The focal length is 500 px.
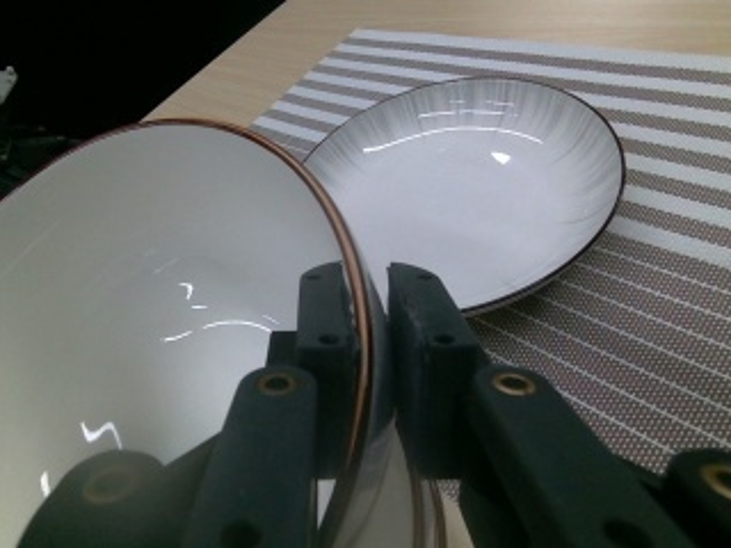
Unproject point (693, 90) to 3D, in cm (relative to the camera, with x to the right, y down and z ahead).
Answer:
(18.9, -10.7, 30.3)

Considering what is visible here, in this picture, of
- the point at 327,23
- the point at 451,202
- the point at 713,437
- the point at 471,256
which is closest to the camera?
the point at 713,437

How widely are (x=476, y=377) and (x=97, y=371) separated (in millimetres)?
163

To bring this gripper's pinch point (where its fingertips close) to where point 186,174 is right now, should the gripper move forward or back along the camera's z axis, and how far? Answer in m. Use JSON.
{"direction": "forward", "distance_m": 0.057}

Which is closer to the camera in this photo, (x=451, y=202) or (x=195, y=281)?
(x=195, y=281)

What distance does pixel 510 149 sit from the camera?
30.5 centimetres

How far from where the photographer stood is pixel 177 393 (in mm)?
182

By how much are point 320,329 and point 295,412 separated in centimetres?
1.9

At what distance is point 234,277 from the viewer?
180 millimetres

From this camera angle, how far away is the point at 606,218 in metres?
0.22

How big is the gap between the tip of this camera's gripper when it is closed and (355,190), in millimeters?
219

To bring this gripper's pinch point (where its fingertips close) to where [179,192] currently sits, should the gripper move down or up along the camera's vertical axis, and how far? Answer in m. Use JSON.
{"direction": "up", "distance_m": 0.035}

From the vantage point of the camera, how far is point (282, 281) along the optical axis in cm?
16.9

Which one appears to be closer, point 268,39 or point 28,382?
point 28,382

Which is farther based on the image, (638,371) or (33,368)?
(638,371)

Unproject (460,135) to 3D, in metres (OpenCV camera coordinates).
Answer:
(0.060, -0.088, 0.323)

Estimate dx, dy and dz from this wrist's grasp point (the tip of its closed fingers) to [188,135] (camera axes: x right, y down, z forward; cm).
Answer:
(-5.9, -5.3, 5.1)

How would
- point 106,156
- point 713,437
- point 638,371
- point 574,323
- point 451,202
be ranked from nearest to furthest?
1. point 106,156
2. point 713,437
3. point 638,371
4. point 574,323
5. point 451,202

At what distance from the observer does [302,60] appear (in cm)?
48.0

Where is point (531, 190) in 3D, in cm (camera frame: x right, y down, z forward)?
(9.2, -4.7, 28.6)

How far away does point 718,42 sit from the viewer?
32.2 centimetres

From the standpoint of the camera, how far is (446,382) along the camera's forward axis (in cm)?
7.8

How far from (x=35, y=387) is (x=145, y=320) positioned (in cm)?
4.6

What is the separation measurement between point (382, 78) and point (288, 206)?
29.8 centimetres

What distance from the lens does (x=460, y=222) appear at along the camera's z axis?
28.6 centimetres

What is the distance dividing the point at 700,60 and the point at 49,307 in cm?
37.8

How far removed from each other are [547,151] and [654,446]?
0.17 m
